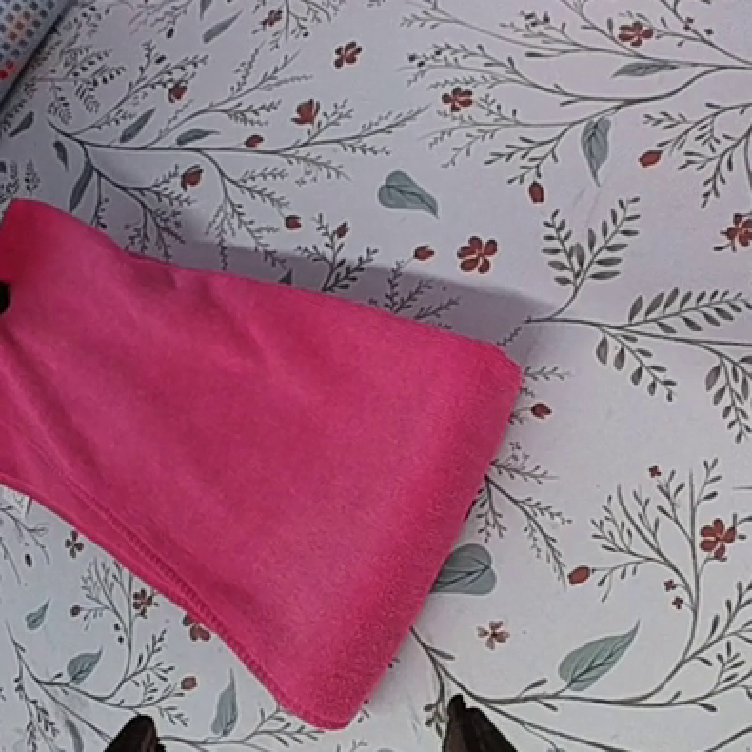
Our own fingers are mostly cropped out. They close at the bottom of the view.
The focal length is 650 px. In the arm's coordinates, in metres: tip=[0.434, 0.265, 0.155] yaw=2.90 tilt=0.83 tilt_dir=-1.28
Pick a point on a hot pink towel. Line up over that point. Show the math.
Hot pink towel: at (275, 448)
Where the gripper would land: (499, 639)
Gap right in the image ≈ -0.082 m
Gap up in the image ≈ 0.078 m
Image right, in the arm's axes = (cos(yaw), sin(yaw)) = (cos(2.90), sin(2.90)) = (-0.971, 0.239)
Image up, in the arm's axes = (-sin(yaw), cos(yaw)) = (-0.239, -0.971)
Move = gap right · image right + gap up · image up = -0.082 · (-0.971, 0.239) + 0.078 · (-0.239, -0.971) = (0.061, -0.095) m
Target = tip + move = (0.434, 0.265) + (0.061, -0.095) = (0.495, 0.170) m
Distance to move = √(0.061² + (-0.095)²) = 0.113 m
Lined up before moving (within 0.02 m)? 0.113 ≥ 0.02, so no
